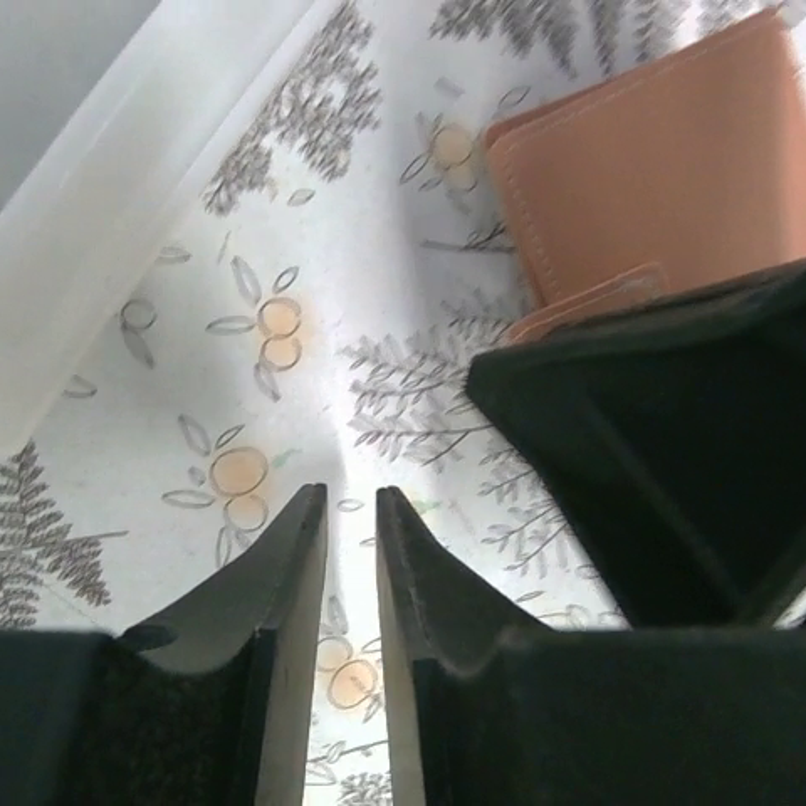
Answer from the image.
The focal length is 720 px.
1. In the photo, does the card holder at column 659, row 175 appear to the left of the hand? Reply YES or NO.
NO
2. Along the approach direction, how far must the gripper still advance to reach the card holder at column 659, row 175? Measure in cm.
7.0
